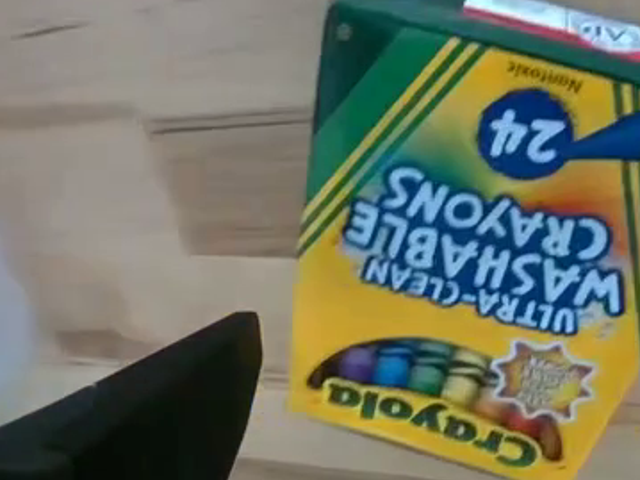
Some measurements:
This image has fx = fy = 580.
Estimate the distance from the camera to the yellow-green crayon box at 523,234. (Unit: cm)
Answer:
about 9.4 centimetres
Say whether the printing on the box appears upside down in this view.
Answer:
Yes, it's upside down.
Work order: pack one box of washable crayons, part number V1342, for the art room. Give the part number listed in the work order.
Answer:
The part number listed is V1342.
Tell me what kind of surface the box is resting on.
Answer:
A light wooden surface.
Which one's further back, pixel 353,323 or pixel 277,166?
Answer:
pixel 277,166
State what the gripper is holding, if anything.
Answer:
Nothing visible.
